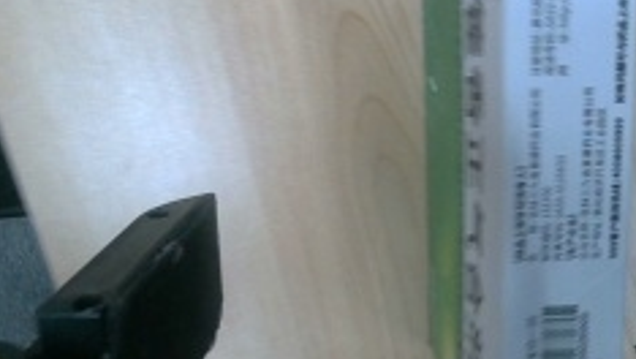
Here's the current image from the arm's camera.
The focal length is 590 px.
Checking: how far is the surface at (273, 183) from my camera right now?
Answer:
8.5 inches
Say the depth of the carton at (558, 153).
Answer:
4.6 inches
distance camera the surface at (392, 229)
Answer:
8.6 inches
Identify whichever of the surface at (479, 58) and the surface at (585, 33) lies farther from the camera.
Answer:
the surface at (479, 58)
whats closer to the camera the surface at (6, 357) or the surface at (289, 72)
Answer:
the surface at (6, 357)
